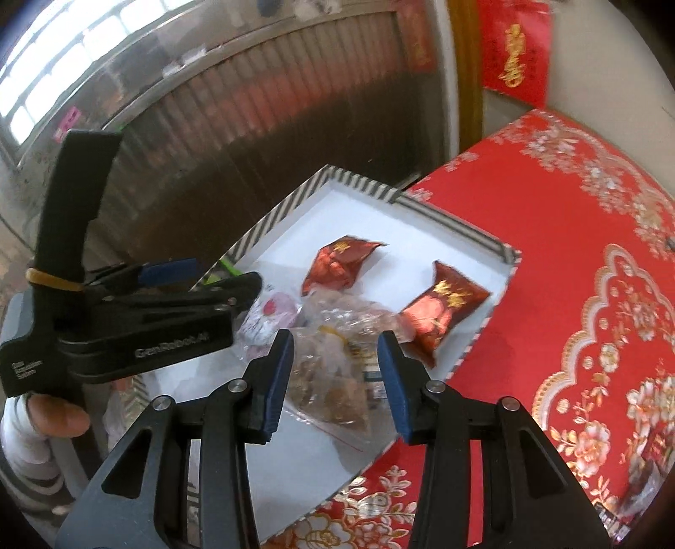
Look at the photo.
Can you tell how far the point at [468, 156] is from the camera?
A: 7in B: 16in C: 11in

C

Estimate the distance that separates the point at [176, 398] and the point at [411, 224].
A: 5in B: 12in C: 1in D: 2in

B

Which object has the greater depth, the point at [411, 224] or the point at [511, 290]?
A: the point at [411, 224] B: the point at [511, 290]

A

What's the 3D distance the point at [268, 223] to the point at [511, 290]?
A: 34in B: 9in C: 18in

B

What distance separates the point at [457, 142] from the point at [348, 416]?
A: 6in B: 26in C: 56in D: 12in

B

